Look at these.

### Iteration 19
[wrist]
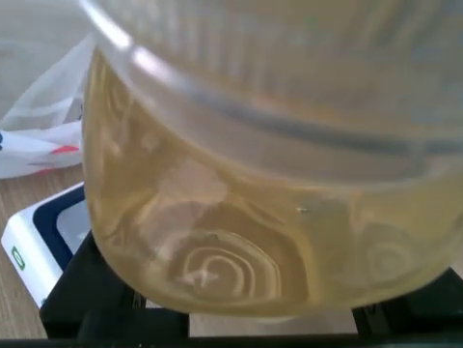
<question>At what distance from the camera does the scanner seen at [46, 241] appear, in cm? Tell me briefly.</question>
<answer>Roughly 19.5cm from the viewpoint.</answer>
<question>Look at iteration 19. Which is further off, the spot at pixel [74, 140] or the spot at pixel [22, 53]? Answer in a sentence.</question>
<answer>My answer is the spot at pixel [22, 53].</answer>
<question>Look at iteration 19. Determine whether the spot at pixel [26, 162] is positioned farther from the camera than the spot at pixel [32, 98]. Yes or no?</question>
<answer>No</answer>

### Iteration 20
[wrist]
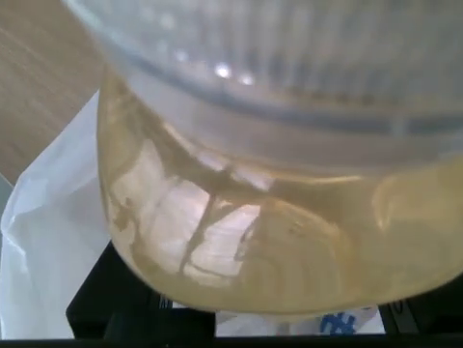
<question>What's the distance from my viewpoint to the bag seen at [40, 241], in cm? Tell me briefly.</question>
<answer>Maybe 19.3cm.</answer>
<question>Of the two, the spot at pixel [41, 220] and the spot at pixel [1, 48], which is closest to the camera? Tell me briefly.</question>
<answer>Closer: the spot at pixel [41, 220]</answer>

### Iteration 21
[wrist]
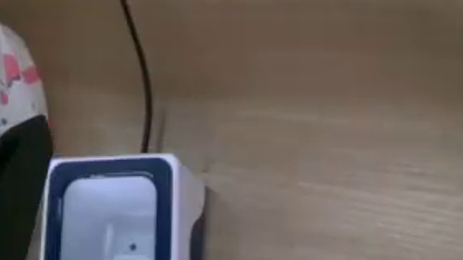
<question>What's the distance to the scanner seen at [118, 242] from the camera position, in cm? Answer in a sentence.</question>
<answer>The scanner seen at [118, 242] sits about 31.4cm away.</answer>

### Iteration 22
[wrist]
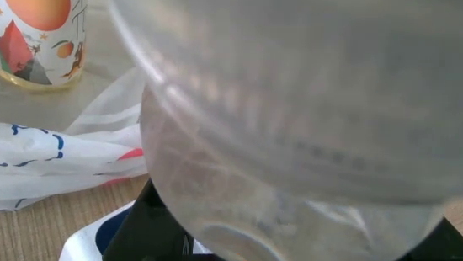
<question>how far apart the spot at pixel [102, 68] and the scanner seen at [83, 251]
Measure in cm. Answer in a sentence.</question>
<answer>They're about 18.1cm apart.</answer>
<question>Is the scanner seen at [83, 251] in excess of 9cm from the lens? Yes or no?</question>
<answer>Yes</answer>

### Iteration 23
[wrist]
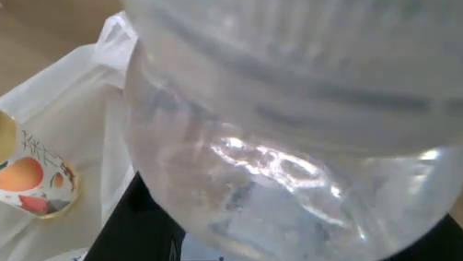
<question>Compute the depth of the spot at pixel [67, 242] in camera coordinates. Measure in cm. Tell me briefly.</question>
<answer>Depth: 31.8cm.</answer>
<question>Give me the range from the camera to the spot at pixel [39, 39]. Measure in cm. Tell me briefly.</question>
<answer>Roughly 55.4cm.</answer>
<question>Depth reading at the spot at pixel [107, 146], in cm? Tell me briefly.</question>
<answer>Depth: 37.9cm.</answer>
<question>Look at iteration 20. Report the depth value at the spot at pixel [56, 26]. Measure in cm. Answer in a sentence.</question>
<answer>It's 37.9cm away.</answer>
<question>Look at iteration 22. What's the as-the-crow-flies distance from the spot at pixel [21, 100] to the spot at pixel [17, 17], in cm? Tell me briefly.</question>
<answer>Around 6.3cm.</answer>
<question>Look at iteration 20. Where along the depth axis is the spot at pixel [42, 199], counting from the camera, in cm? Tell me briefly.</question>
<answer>Looks like 18.6cm.</answer>
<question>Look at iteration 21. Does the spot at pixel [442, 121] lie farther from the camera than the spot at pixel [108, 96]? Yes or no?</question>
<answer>No</answer>
